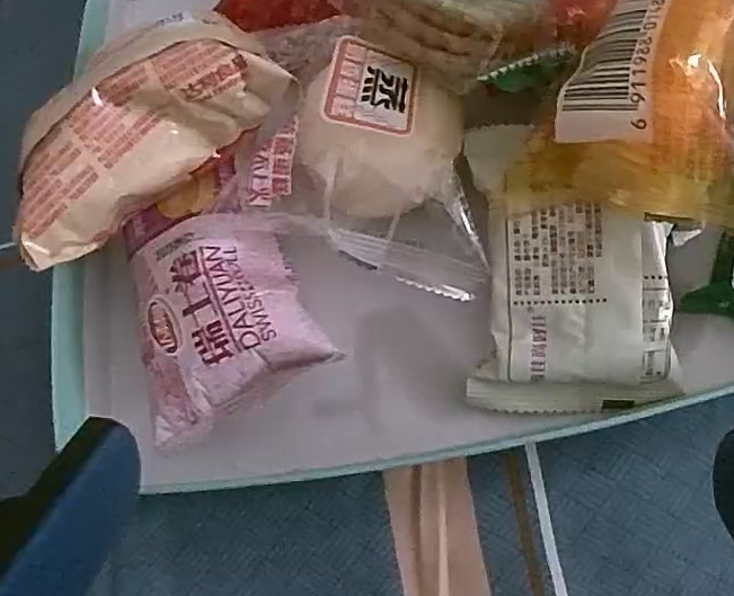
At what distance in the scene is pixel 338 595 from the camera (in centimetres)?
20.2

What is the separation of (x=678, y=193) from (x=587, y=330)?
53 mm

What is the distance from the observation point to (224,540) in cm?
21.4

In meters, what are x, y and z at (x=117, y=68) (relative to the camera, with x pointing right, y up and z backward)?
(-0.073, 0.064, -0.182)

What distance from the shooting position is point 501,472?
0.21 metres

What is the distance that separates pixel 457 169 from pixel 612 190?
0.06 metres

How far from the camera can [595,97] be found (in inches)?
6.11

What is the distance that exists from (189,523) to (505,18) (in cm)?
18.6

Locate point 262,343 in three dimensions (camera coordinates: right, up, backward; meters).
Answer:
(-0.030, -0.013, -0.197)

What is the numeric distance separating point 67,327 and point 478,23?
6.42 inches

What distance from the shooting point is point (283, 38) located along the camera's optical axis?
20.9 centimetres

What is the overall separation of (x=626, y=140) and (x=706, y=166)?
21 millimetres

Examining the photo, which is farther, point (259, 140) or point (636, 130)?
point (259, 140)

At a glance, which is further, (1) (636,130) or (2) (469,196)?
(2) (469,196)

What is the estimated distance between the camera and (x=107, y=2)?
27.9 centimetres

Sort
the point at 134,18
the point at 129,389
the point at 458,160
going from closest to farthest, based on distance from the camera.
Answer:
the point at 458,160 < the point at 129,389 < the point at 134,18

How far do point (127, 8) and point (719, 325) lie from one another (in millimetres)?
289

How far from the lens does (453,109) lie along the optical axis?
20.1 cm

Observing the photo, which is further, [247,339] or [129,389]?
[129,389]

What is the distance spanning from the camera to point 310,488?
21.5 centimetres

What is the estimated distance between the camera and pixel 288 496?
215 mm

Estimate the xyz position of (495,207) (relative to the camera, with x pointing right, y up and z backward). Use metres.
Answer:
(0.038, 0.026, -0.200)

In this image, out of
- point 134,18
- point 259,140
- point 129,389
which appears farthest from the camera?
point 134,18
